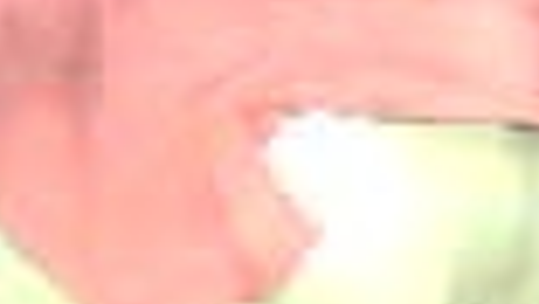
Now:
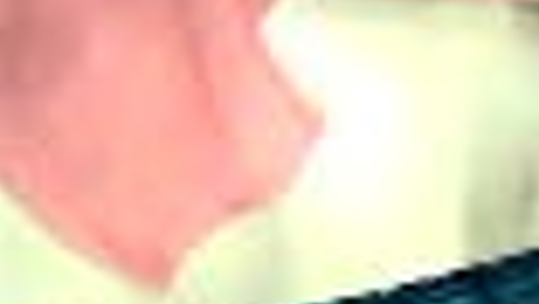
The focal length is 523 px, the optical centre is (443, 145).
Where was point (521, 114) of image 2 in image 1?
[506, 212]
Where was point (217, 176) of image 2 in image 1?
[225, 273]
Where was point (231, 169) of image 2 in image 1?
[237, 268]
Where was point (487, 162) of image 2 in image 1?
[473, 255]
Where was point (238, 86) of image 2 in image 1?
[247, 202]
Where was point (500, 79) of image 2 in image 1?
[481, 188]
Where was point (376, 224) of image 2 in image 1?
out of view
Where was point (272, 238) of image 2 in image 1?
out of view
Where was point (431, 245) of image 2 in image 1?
out of view
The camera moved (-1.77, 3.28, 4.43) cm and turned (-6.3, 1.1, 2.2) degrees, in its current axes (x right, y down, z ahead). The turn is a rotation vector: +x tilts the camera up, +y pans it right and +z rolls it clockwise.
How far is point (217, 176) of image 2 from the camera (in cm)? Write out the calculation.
Match in image 1: (225, 273)
Lens distortion: too large to triangulate
Depth ≈ 26.0 cm
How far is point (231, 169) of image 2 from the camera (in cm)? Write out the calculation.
Match in image 1: (237, 268)
Lens distortion: too large to triangulate
Depth ≈ 25.6 cm
